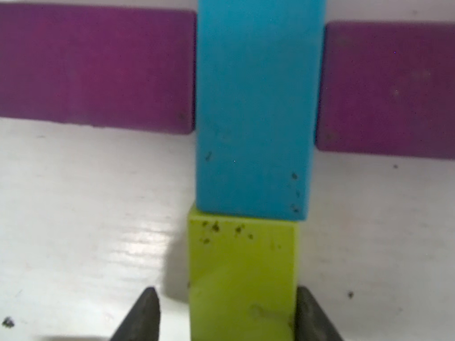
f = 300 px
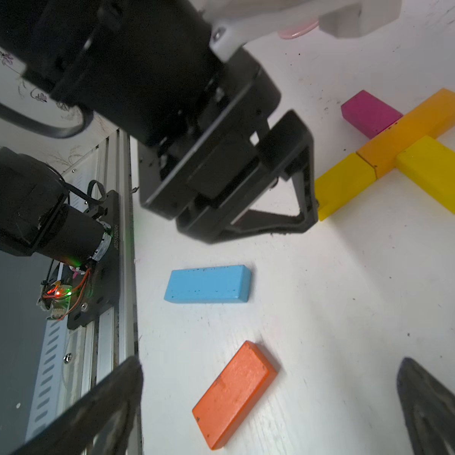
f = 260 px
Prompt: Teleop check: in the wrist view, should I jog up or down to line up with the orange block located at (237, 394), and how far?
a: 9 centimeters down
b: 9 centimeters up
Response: a

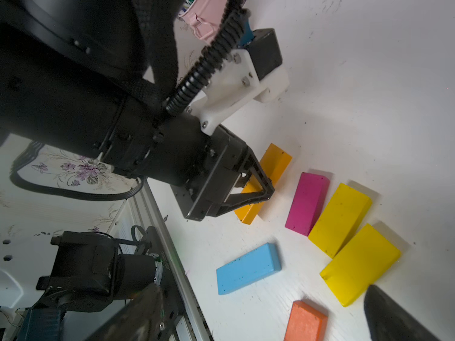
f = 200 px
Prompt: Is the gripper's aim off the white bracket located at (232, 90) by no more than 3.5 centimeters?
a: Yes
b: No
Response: b

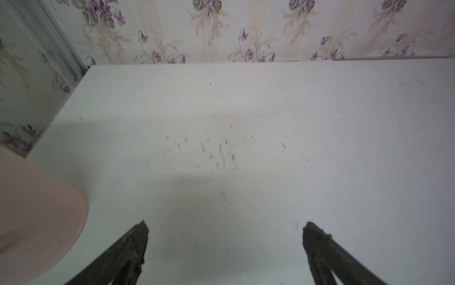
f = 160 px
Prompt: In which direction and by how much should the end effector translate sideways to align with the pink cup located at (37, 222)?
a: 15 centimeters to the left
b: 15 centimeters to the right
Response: a

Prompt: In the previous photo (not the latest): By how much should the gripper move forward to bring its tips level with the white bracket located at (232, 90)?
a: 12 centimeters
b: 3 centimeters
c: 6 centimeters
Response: a

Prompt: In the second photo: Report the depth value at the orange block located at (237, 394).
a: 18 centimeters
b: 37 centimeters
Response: a

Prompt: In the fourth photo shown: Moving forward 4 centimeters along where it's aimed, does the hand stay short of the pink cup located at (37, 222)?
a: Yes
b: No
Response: b

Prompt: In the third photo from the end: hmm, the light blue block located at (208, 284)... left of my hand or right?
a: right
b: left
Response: b

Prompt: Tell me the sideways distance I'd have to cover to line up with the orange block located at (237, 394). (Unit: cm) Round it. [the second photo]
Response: 2 centimeters to the left

